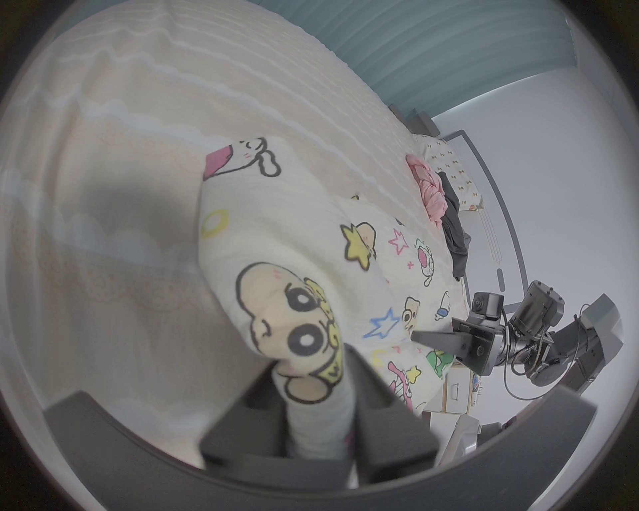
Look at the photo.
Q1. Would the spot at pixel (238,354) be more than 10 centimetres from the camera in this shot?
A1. No

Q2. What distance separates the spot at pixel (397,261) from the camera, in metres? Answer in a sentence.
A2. Relative to the camera, the spot at pixel (397,261) sits at a depth of 0.147 metres.

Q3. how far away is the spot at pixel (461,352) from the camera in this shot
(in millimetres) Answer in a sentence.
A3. Looking through the camera, the spot at pixel (461,352) is about 136 millimetres away.

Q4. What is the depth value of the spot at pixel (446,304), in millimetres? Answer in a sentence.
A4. Measured from the camera, the spot at pixel (446,304) is 170 millimetres away.

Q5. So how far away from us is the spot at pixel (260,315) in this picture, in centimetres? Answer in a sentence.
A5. From where the picture was taken, the spot at pixel (260,315) is about 5.3 centimetres away.

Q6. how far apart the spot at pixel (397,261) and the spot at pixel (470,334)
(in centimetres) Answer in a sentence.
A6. distance from the spot at pixel (397,261) to the spot at pixel (470,334) is roughly 12.4 centimetres

